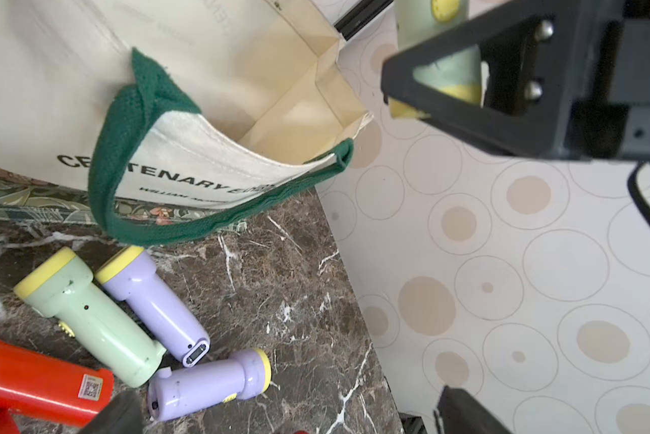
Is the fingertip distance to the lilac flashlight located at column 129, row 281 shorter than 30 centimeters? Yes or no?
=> yes
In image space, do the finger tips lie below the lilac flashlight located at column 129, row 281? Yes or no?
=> yes
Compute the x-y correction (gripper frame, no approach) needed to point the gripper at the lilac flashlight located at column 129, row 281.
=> 13.8 centimeters to the left, then 9.3 centimeters down
